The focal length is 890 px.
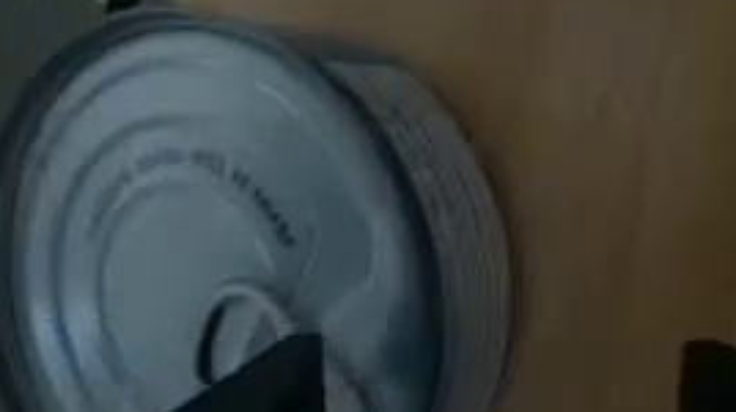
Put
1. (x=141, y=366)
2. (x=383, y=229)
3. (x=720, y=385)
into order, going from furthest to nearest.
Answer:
1. (x=141, y=366)
2. (x=383, y=229)
3. (x=720, y=385)

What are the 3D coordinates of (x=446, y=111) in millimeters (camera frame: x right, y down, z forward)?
(12, -15, 138)

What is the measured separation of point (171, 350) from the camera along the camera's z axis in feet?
0.43

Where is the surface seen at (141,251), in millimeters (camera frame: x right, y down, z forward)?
(-32, 7, 131)

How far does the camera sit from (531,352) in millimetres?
134

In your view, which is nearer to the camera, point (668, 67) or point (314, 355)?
point (314, 355)

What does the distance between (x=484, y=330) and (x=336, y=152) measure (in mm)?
35

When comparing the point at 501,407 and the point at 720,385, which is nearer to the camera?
the point at 720,385

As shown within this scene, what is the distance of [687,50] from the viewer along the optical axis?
0.12 meters

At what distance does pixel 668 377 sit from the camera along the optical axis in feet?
0.40

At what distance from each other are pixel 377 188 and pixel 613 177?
3.8 cm

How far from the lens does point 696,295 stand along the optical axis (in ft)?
0.40

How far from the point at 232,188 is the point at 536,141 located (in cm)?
4.6

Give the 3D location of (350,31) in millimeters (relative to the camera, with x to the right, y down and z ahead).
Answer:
(-3, -29, 151)

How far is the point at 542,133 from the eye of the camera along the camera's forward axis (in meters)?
0.13

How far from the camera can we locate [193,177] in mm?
126

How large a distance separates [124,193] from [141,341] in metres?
0.02

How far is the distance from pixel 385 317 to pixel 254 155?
2.8 centimetres

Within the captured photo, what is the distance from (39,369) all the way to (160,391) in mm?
24

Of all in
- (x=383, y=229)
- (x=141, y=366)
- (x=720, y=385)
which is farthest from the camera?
(x=141, y=366)

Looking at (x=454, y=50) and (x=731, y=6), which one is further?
(x=454, y=50)

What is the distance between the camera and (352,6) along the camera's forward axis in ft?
0.49

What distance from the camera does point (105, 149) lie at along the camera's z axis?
0.13m
